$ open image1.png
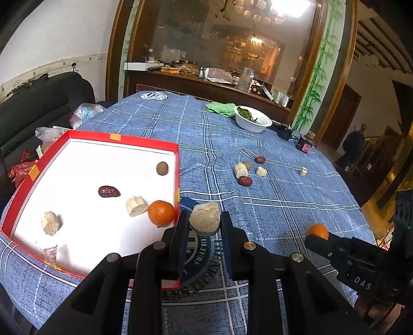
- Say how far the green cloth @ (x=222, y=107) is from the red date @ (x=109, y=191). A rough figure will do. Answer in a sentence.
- That's roughly 53cm.
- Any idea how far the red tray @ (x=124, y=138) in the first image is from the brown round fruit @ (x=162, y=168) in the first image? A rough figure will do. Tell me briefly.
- Around 11cm.
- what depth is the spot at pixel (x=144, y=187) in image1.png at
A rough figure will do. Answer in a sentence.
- The spot at pixel (x=144, y=187) in image1.png sits about 22cm away.
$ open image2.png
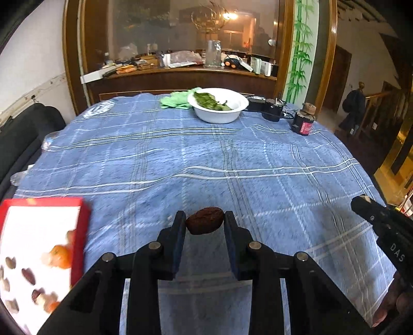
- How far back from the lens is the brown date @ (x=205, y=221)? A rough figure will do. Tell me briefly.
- Estimated at 10cm.
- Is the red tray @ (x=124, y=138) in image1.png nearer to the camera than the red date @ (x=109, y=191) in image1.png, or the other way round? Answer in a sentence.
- That would be the red date.
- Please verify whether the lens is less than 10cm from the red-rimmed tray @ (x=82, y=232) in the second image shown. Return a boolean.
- False
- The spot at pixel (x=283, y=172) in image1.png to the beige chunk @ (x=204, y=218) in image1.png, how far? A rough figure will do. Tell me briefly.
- About 32cm.
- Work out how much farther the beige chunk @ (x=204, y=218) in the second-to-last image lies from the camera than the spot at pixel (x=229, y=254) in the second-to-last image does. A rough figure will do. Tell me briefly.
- 3cm more distance.
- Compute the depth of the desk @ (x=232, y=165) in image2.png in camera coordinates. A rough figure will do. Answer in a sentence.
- I'd estimate 25cm.
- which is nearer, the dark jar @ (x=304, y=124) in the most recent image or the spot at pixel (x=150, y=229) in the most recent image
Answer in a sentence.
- The closer one is the spot at pixel (x=150, y=229) in the most recent image.
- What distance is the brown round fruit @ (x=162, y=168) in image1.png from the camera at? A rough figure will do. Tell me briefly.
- Around 25cm.
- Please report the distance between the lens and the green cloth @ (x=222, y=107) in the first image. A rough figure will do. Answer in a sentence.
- The depth is 59cm.
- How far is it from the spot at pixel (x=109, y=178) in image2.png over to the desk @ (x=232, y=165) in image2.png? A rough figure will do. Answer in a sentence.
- The distance is about 20cm.
